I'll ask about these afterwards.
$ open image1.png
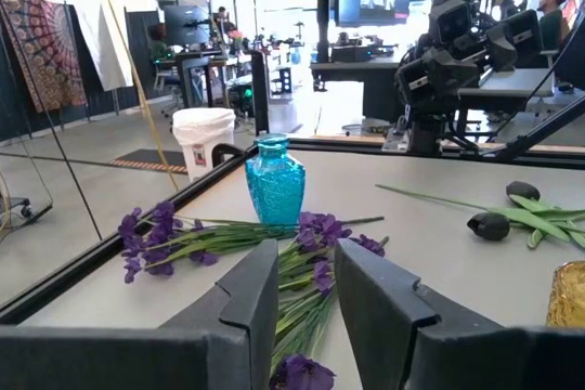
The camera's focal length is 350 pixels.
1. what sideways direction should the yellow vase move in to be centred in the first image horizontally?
left
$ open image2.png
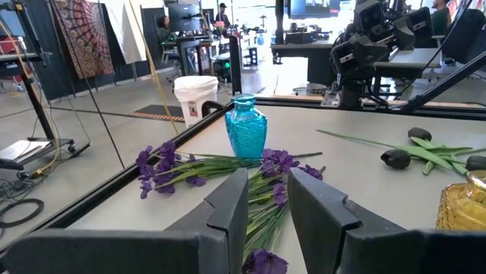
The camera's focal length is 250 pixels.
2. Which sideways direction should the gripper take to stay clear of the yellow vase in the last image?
left
